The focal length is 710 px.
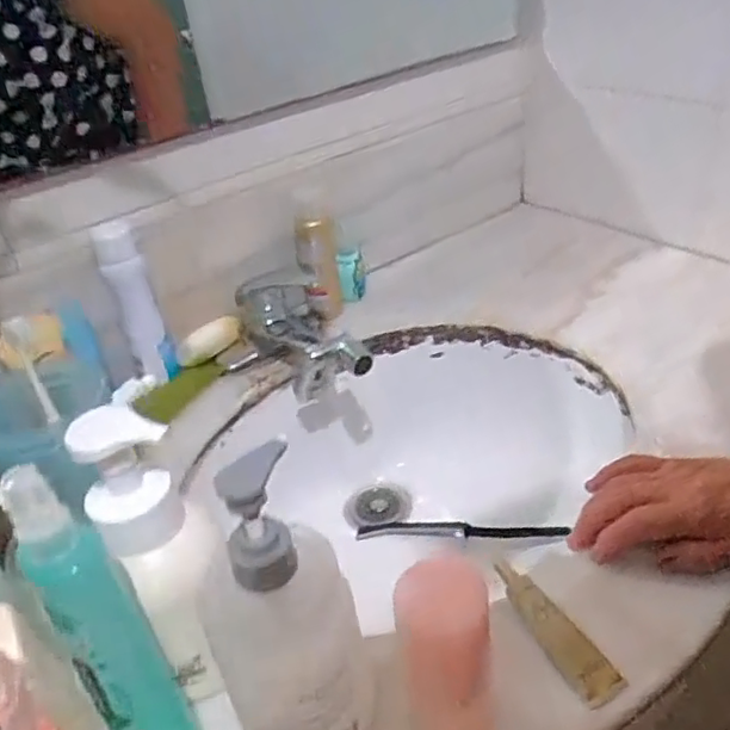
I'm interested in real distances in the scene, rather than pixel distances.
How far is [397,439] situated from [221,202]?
0.318 m

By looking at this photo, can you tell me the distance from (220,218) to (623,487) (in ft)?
1.549

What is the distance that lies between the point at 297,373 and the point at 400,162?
0.295 m

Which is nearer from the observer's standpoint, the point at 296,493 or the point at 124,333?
the point at 124,333

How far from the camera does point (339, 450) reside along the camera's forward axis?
79.7 cm

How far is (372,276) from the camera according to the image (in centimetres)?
84.3

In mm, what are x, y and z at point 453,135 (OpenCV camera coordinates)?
(109, -280, 865)

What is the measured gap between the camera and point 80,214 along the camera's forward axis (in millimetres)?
649

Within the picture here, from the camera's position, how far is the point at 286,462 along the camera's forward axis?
78.1 centimetres

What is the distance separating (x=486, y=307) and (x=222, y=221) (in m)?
0.297

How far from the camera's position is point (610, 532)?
476 millimetres

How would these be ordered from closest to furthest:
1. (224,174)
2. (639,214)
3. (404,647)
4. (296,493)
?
(404,647) → (224,174) → (296,493) → (639,214)

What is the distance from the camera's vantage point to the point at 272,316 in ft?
2.307

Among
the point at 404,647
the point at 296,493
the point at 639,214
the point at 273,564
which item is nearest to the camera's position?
the point at 273,564

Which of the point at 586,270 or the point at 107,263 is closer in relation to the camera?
the point at 107,263

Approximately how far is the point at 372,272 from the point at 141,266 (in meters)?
0.284

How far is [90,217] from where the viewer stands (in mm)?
657

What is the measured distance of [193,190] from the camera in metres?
0.697

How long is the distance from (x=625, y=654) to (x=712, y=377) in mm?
334

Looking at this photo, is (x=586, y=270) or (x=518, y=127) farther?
(x=518, y=127)

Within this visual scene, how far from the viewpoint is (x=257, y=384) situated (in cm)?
70.6

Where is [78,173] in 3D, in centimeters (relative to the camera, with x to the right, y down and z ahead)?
(-24.7, -16.5, 62.3)

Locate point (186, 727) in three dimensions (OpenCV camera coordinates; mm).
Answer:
(-101, 206, 405)
